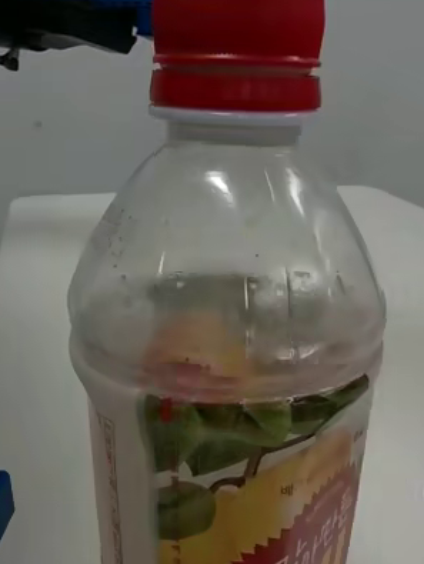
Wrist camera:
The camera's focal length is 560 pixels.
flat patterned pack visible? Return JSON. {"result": false}
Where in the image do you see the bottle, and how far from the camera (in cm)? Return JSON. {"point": [230, 404], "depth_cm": 9.5}
